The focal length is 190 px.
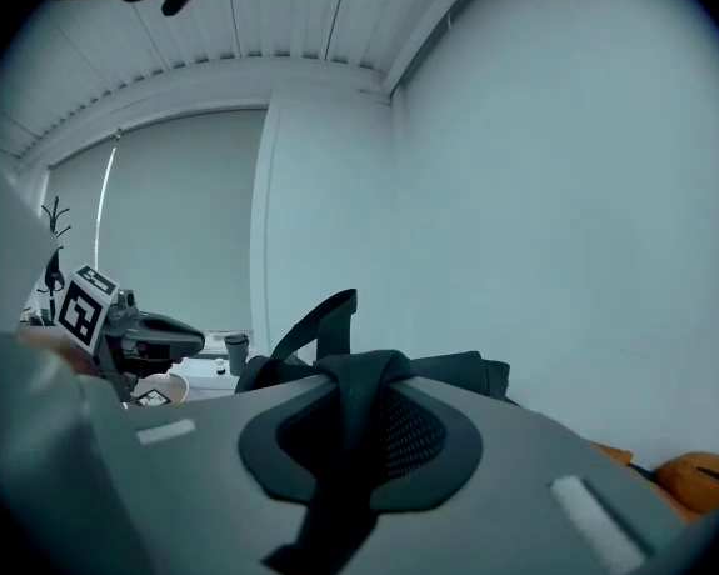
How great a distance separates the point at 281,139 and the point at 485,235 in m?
1.600

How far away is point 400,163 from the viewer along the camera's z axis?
1.380 metres

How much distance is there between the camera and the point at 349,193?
1383 mm

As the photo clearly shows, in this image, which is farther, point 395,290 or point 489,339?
point 395,290

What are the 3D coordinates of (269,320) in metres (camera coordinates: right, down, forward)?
(-0.652, 0.240, 1.295)

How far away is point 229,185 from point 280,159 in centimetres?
46.3

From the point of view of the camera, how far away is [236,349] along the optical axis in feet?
4.085

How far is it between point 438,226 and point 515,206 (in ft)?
1.652

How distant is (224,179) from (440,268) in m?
1.754

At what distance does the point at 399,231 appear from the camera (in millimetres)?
1466

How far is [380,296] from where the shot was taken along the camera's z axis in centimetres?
149.4

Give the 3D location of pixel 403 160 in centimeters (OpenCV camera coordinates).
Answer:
(35.1, -104.6, 135.1)

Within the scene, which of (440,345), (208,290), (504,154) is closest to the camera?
(504,154)

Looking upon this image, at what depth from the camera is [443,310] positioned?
106.1 centimetres

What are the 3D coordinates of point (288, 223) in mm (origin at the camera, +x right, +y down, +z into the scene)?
(-519, -464, 1289)

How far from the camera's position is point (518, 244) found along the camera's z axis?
1.985 feet

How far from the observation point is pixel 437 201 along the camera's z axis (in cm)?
105.8

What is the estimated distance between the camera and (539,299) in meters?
0.530

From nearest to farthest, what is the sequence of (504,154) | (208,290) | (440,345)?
1. (504,154)
2. (440,345)
3. (208,290)

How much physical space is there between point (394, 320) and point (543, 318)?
1100 mm

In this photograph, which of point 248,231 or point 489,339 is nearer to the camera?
point 489,339

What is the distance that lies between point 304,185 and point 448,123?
1075 millimetres
